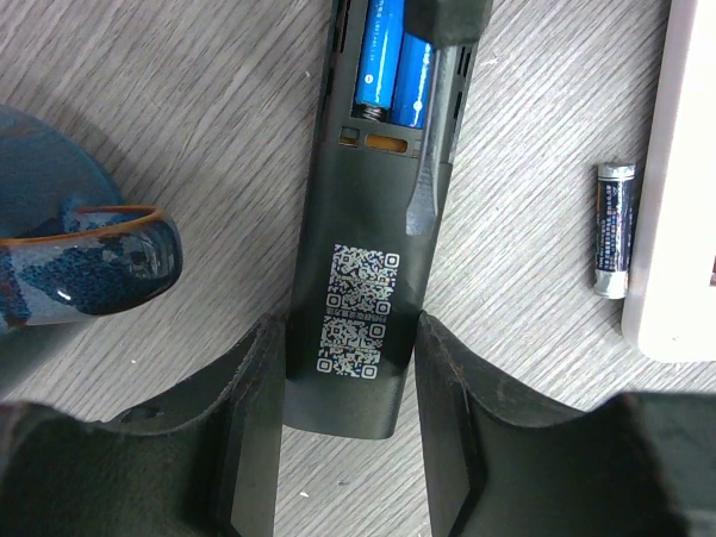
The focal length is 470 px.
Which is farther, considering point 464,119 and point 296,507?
point 464,119

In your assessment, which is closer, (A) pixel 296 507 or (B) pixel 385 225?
(A) pixel 296 507

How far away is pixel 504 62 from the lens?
13.2 centimetres

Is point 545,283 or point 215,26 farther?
point 545,283

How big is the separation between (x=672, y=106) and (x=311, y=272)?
0.111m

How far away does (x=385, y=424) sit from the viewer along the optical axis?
0.148m

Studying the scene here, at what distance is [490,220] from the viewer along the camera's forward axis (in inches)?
5.75

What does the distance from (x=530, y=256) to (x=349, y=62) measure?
82mm

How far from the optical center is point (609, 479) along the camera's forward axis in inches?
1.21

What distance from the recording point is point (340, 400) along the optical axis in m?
0.144

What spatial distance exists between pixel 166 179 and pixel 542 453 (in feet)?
0.428

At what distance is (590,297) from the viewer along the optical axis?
15.6 centimetres

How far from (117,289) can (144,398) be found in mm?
96

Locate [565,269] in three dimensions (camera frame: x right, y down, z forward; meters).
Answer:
(0.068, 0.000, 0.152)

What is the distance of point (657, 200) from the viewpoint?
13.5 cm

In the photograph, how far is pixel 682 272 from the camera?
136 mm

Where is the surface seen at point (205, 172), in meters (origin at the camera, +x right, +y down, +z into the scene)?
(-0.045, -0.028, 0.137)

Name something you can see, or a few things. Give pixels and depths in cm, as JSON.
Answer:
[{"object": "black remote", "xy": [358, 233], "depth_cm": 13.1}, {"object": "screwdriver", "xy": [425, 156], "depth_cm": 12.5}, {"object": "blue mug", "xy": [75, 263], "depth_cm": 7.2}, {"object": "loose dark battery", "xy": [614, 226], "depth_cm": 14.0}]
